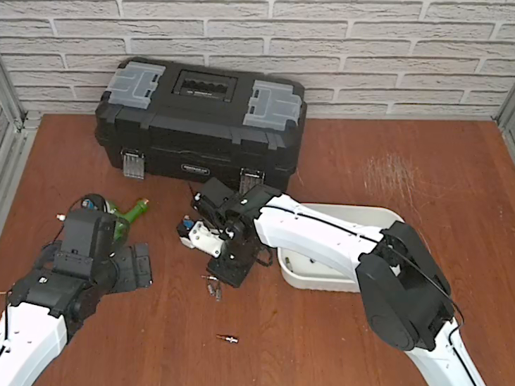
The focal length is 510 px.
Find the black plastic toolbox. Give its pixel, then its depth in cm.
(177, 120), 98.5 cm
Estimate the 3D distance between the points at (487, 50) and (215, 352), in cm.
86.2
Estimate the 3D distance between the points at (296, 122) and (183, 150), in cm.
22.8
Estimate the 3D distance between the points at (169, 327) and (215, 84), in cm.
47.9
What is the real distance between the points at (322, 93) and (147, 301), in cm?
62.0
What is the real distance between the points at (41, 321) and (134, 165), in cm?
56.5
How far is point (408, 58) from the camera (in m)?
1.138
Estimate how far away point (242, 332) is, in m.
0.900
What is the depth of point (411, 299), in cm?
59.3
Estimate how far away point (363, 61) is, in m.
1.144
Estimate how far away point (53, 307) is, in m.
0.552
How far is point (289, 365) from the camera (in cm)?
87.0
